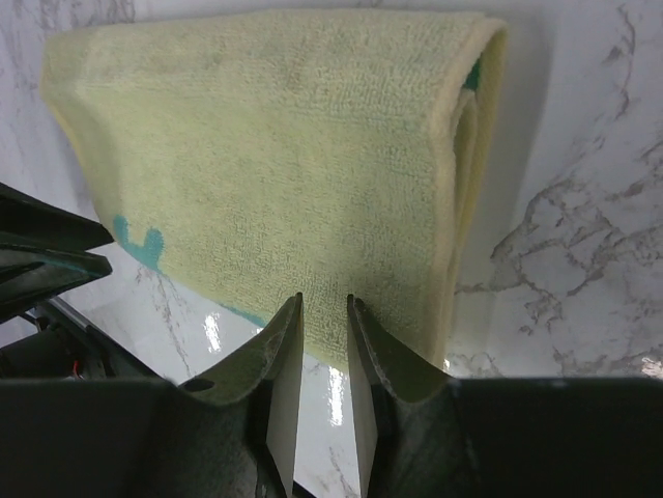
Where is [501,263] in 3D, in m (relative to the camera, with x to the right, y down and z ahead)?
(0.055, 0.004, 0.129)

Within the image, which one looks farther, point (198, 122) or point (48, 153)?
point (48, 153)

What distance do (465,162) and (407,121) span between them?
0.024m

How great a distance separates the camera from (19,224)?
25.5 centimetres

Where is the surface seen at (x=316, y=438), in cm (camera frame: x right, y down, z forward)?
(-0.7, 10.7, 23.0)

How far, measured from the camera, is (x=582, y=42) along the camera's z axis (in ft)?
0.323

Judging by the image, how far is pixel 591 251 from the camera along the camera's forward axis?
0.112 m

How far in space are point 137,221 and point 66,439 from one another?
0.228 metres

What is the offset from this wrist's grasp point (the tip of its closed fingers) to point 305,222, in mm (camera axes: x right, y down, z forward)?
(-7, -31, 4)

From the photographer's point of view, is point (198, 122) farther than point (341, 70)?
Yes

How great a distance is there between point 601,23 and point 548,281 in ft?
0.226

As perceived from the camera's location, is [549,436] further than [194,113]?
No

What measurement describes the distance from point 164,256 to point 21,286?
9.3cm

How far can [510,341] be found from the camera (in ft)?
0.447

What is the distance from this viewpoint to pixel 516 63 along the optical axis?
0.109 m

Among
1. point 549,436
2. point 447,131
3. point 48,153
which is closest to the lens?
point 549,436

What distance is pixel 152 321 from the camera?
0.323 m

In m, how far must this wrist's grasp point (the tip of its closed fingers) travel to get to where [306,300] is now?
0.016

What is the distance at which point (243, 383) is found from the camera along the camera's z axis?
2.94 inches

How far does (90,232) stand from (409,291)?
9.42 inches

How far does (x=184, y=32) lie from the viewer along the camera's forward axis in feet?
0.534

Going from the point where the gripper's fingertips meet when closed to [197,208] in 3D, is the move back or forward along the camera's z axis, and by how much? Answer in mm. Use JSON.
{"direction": "forward", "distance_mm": 48}

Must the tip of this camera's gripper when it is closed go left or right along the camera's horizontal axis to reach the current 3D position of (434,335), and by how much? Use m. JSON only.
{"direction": "right", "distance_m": 0.037}

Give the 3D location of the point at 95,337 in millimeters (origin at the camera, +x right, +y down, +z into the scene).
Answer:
(-251, 94, 431)

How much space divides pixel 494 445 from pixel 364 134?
95 mm

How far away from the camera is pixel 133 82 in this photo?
181 mm

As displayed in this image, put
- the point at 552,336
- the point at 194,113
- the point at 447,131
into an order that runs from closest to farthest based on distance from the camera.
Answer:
the point at 447,131
the point at 552,336
the point at 194,113
